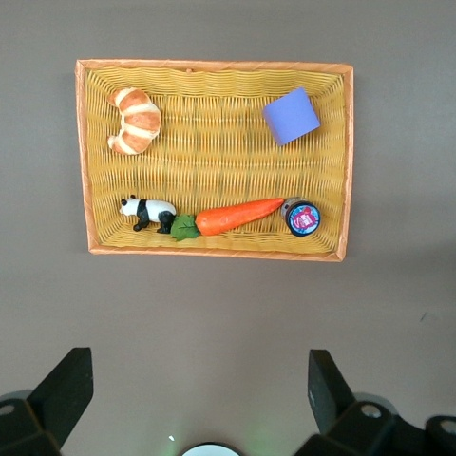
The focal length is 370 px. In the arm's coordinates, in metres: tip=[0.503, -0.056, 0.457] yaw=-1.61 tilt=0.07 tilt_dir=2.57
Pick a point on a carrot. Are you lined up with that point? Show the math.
Carrot: at (217, 220)
Spot straight below the gripper: (226, 231)
Error right in the image ≈ -0.014 m
Error up in the image ≈ 0.018 m
Image right, in the arm's axes = (cos(yaw), sin(yaw)) = (cos(-1.61), sin(-1.61)) = (-0.039, -0.999)
Image up, in the arm's axes = (-sin(yaw), cos(yaw)) = (0.999, -0.039)
Move = error right × image right + error up × image up = -0.014 × (-0.039, -0.999) + 0.018 × (0.999, -0.039) = (0.019, 0.013) m
Target = tip + move = (0.503, -0.056) + (0.019, 0.013) = (0.522, -0.043) m
Length of the move = √(0.019² + 0.013²) = 0.023 m
Lined up (within 0.02 m)? 0.023 ≥ 0.02, so no
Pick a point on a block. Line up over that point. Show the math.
Block: at (291, 118)
Spot straight below the gripper: (226, 231)
Error right in the image ≈ 0.096 m
Error up in the image ≈ 0.167 m
Image right, in the arm's axes = (cos(yaw), sin(yaw)) = (cos(-1.61), sin(-1.61)) = (-0.039, -0.999)
Image up, in the arm's axes = (-sin(yaw), cos(yaw)) = (0.999, -0.039)
Move = error right × image right + error up × image up = 0.096 × (-0.039, -0.999) + 0.167 × (0.999, -0.039) = (0.163, -0.102) m
Target = tip + move = (0.503, -0.056) + (0.163, -0.102) = (0.666, -0.158) m
Length of the move = √(0.163² + (-0.102)²) = 0.192 m
Lined up to begin with (within 0.02 m)? 0.192 ≥ 0.02, so no
